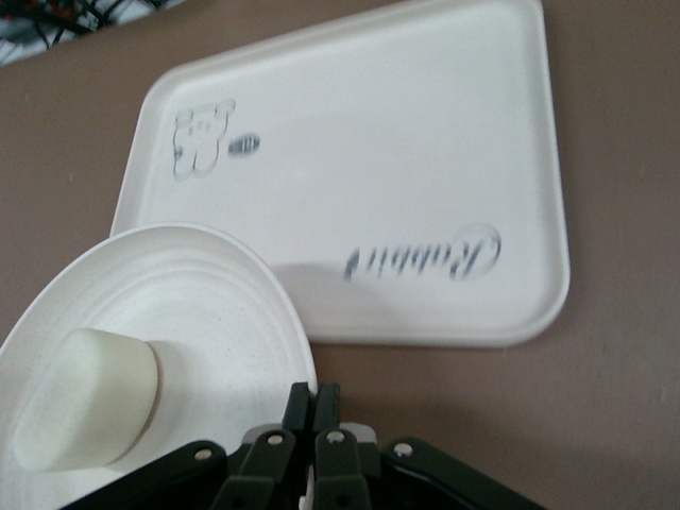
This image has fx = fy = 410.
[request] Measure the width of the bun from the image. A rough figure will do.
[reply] Looks like 51 mm.
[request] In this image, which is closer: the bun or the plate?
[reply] The bun is nearer the lens.
